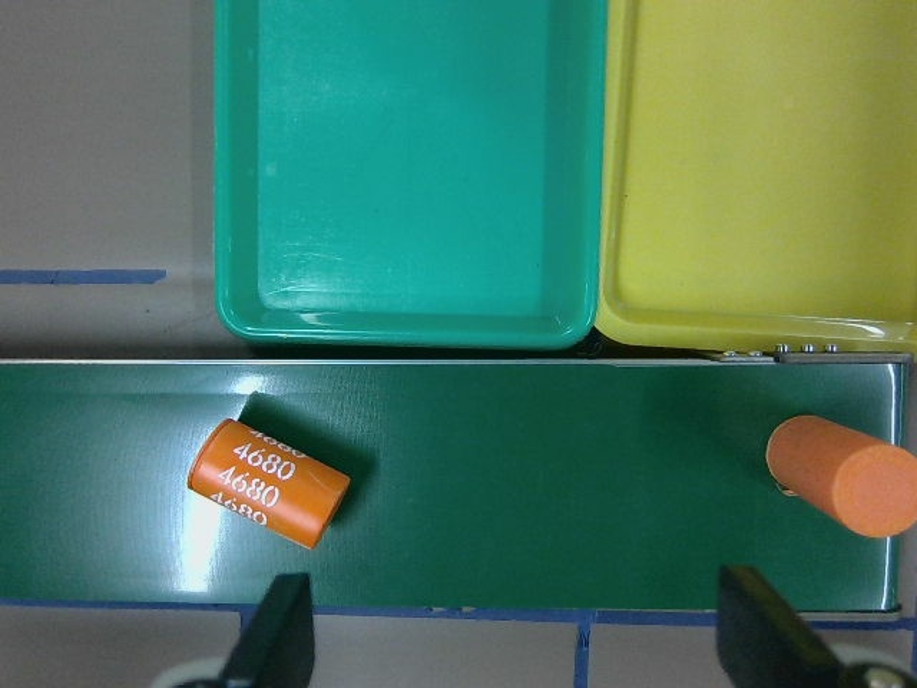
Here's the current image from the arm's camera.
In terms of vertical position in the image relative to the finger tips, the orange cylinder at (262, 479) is further up.
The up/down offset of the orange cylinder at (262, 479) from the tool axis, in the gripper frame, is 4.2 cm down.
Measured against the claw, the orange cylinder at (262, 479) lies left.
